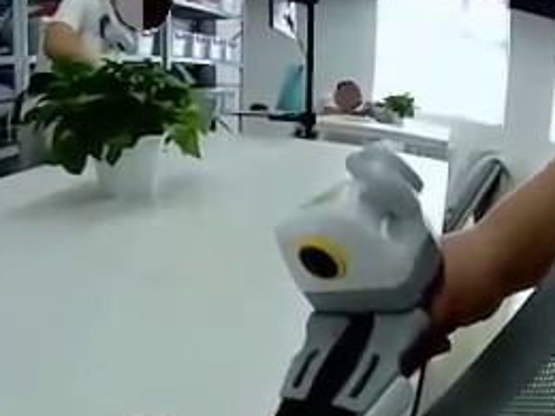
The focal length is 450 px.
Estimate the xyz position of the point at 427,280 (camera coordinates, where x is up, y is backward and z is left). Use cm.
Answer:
(-3.6, -23.2, -8.1)

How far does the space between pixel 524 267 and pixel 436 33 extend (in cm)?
544.1

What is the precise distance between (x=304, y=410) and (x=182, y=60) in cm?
393.8

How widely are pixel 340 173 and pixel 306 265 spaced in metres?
1.010

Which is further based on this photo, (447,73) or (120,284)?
(447,73)

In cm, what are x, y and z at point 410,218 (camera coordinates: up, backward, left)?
(-0.3, -23.0, -6.9)

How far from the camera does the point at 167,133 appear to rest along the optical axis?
34.71 inches

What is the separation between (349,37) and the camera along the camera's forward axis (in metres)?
5.288

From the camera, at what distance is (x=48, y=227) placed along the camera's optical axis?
703mm

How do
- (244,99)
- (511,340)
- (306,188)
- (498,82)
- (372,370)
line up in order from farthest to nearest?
(244,99) → (498,82) → (306,188) → (511,340) → (372,370)

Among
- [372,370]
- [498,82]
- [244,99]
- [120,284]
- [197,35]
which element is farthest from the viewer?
[244,99]

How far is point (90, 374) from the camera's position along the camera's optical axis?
1.084 ft

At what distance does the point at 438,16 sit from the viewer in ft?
16.081

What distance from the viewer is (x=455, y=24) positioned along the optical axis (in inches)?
190.66

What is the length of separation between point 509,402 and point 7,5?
11.040ft

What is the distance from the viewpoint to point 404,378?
20.2 centimetres

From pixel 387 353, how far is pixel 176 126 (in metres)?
0.699

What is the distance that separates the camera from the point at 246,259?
58.9 centimetres

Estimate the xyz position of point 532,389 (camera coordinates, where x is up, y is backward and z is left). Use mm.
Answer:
(-96, -223, -156)

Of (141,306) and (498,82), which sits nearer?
(141,306)

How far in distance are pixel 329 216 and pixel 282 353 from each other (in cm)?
20.0

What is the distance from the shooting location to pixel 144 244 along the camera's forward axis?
63.0cm

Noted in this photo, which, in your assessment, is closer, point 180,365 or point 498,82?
point 180,365
